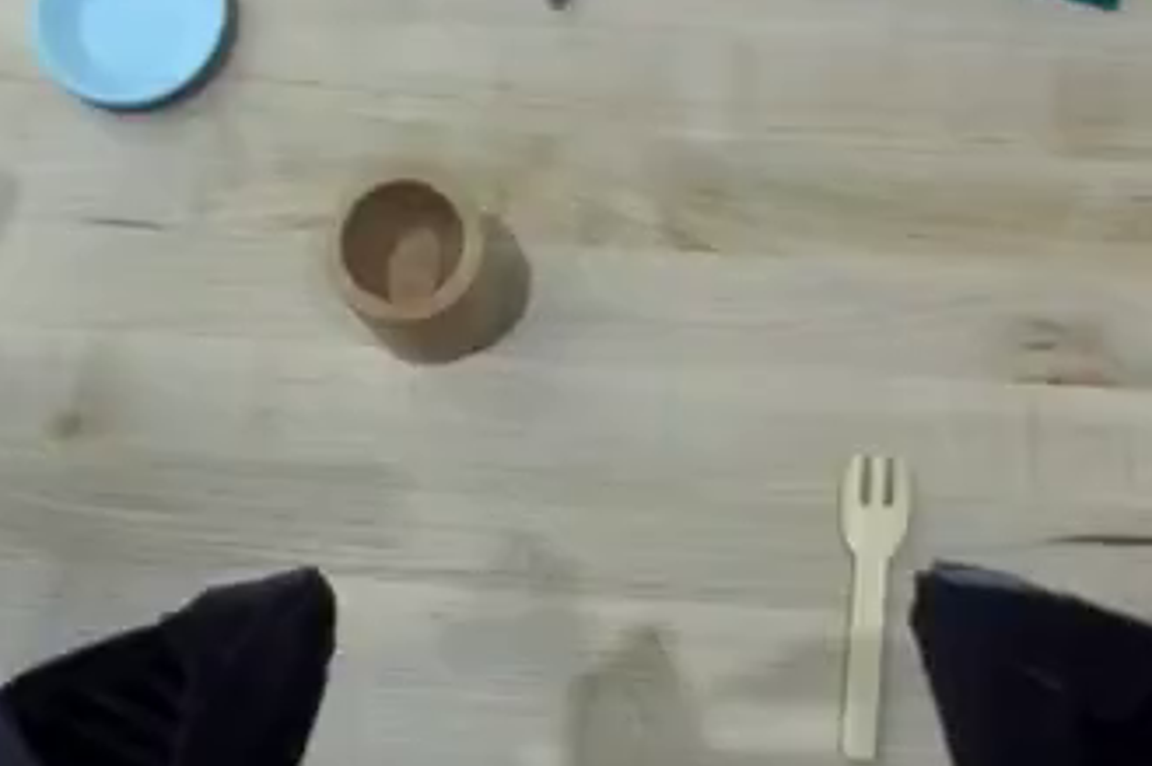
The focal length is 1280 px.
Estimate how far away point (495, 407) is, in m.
0.494
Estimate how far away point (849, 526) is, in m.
0.477
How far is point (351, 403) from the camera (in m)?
0.496
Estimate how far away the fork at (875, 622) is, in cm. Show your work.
Physical size: about 11.3 cm
Opposite edges: (875, 456), (875, 760)
Apparent size = 760 - 456 = 304 px
Depth = focal length * physical size / apparent size = 1280 * 11.3 / 304 = 47.6 cm
